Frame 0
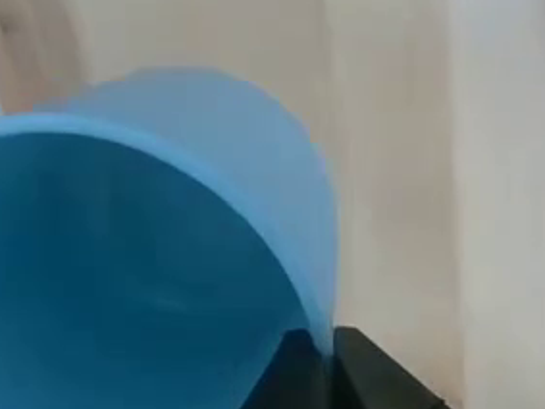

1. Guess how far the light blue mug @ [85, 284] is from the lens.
About 6.1 inches.
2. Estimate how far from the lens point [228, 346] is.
About 6.3 inches.
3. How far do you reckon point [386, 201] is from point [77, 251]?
About 5.5 inches.
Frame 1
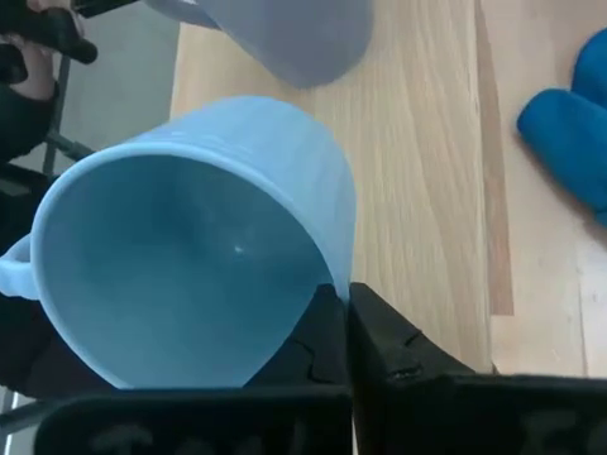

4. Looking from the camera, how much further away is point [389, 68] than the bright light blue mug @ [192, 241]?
About 2.8 inches.
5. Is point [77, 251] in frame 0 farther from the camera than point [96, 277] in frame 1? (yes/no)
Yes.
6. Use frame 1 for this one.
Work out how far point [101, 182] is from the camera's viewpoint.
About 4.5 inches.
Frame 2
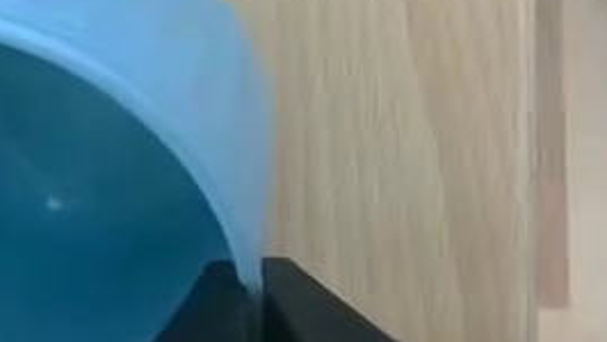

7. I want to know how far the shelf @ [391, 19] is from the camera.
About 7.3 inches.
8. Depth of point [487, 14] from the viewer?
About 7.1 inches.
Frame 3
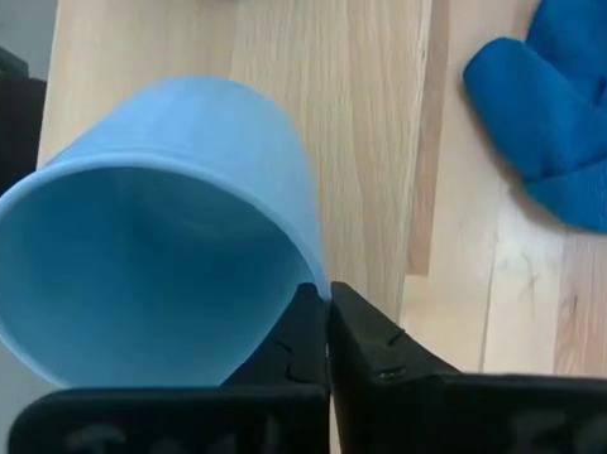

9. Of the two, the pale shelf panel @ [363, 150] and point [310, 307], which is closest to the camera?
Point [310, 307].
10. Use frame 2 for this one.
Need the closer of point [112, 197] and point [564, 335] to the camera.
Point [112, 197].
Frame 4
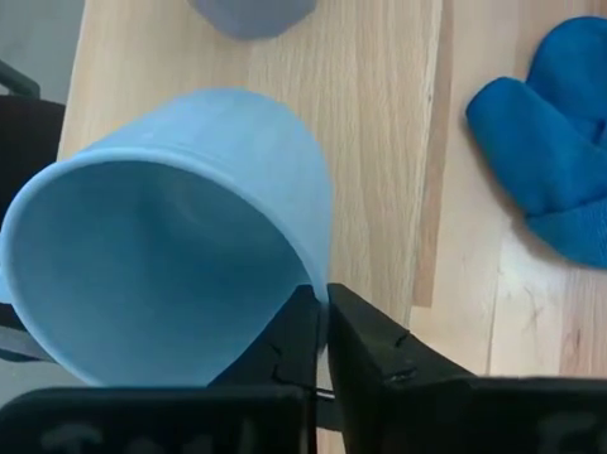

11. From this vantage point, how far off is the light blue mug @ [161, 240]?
About 6.3 inches.
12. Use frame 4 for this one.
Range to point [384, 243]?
About 7.2 inches.
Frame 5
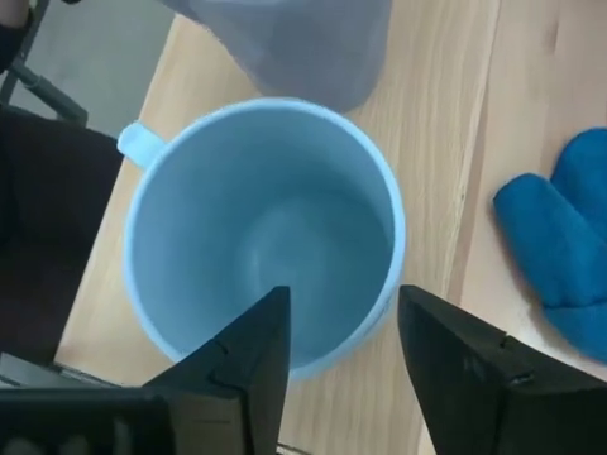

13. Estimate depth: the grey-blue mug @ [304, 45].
About 6.2 inches.
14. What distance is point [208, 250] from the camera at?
About 6.5 inches.
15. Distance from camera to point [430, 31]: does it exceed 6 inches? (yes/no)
Yes.
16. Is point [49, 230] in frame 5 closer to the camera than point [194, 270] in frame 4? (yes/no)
No.
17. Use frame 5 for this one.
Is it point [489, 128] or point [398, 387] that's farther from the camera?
Point [489, 128].
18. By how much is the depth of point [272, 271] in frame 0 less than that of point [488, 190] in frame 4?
6.1 inches.
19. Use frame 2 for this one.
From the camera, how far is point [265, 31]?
About 7.5 inches.
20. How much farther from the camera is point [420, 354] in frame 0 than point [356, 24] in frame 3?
3.9 inches.
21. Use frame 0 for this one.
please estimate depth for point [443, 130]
About 9.6 inches.
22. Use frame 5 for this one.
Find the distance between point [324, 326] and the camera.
About 7.5 inches.
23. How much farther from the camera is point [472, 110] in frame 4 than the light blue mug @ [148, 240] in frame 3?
5.9 inches.
